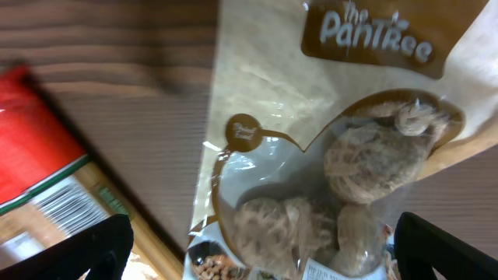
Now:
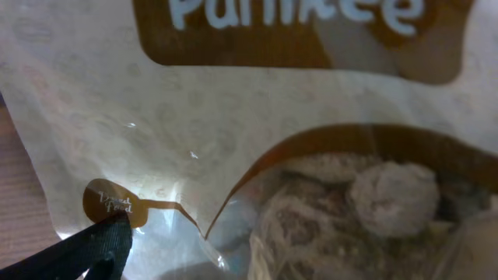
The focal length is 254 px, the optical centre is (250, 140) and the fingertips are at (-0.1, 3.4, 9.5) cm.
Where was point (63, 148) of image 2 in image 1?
[230, 91]
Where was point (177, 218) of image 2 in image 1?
[281, 144]
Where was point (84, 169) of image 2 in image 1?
[236, 106]
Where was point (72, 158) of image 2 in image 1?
[232, 98]
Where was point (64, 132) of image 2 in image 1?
[238, 82]
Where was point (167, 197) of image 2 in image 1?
[280, 129]
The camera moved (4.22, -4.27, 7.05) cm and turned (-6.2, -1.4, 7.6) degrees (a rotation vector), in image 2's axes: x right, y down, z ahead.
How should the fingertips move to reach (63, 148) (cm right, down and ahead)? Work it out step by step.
In image 1: (230, 91)
Lens distortion: small
Corrected for the turn = (230, 91) rotated by (6.2, 1.4, -7.6) degrees = (227, 65)
Parallax in x = 227 − 63 = 164 px
Pixels from centre = 227 − 250 = -23 px
Depth = (focal length × move right − pixels from centre × move ahead) ÷ parallax = (254 × 4.22 − (-23) × 7.05) ÷ 164 = (1071.88 − (-162.15)) ÷ 164 = 1234.03 ÷ 164 = 7.5 cm
Right of the camera = (x − centre x) × depth ÷ focal length = (63 − 250) × 7.5 ÷ 254 = -5.5 cm
Down from the camera = (y − centre y) × depth ÷ focal length = (148 − 140) × 7.5 ÷ 254 = 0.2 cm
From the fingertips = (right, down, depth) − fingertips = (-5.5, 0.2, 7.5) − (-0.1, 3.4, 9.5) = (-5.4, -3.2, -2.0) cm
Is that point where the fingertips would close? no
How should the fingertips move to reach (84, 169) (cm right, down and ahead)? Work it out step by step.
In image 1: (236, 106)
Lens distortion: small
Corrected for the turn = (236, 106) rotated by (6.2, 1.4, -7.6) degrees = (236, 79)
Parallax in x = 236 − 84 = 152 px
Pixels from centre = 236 − 250 = -14 px
Depth = (focal length × move right − pixels from centre × move ahead) ÷ parallax = (254 × 4.22 − (-14) × 7.05) ÷ 152 = (1071.88 − (-98.7)) ÷ 152 = 1170.58 ÷ 152 = 7.7 cm
Right of the camera = (x − centre x) × depth ÷ focal length = (84 − 250) × 7.7 ÷ 254 = -5.0 cm
Down from the camera = (y − centre y) × depth ÷ focal length = (169 − 140) × 7.7 ÷ 254 = 0.9 cm
From the fingertips = (right, down, depth) − fingertips = (-5.0, 0.9, 7.7) − (-0.1, 3.4, 9.5) = (-4.9, -2.5, -1.8) cm
Is that point where the fingertips would close? no
